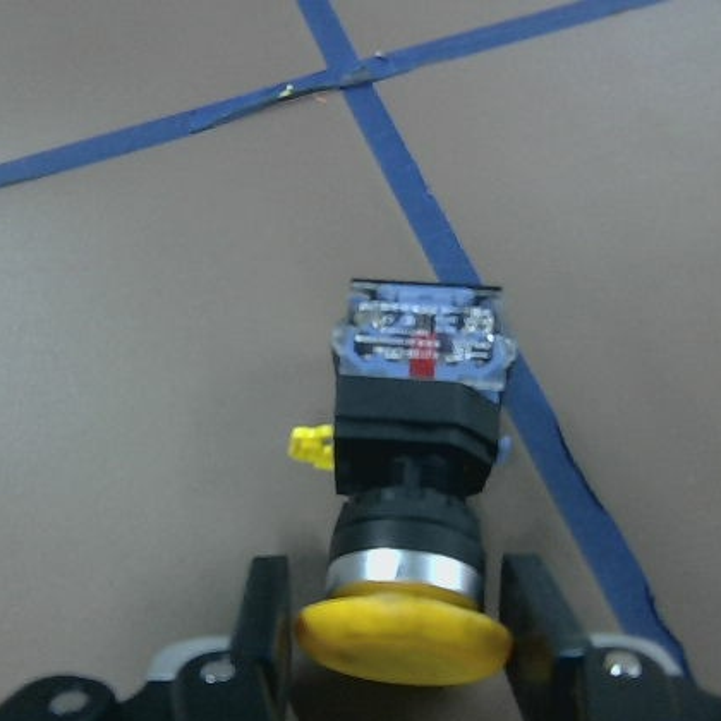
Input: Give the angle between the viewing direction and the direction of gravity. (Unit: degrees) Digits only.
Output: 31
